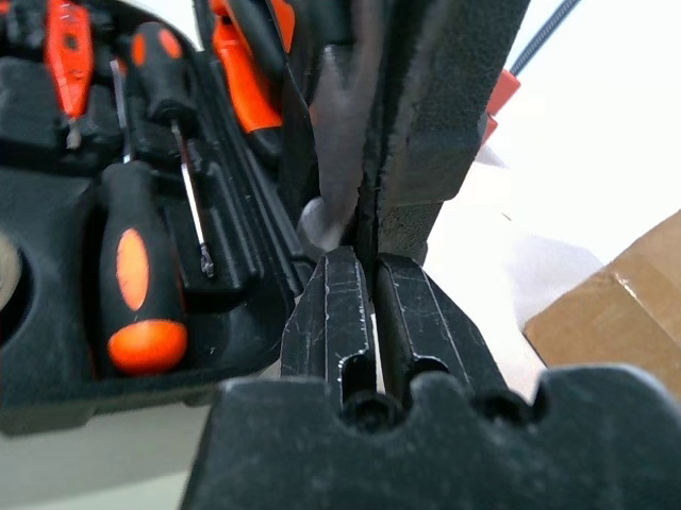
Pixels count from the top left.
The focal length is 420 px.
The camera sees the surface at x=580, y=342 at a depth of 26 centimeters.
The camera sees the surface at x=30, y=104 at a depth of 17 centimeters.
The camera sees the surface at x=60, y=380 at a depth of 12 centimeters.
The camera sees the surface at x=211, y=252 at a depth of 17 centimeters.
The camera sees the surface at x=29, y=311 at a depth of 13 centimeters.
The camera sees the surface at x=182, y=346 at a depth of 14 centimeters.
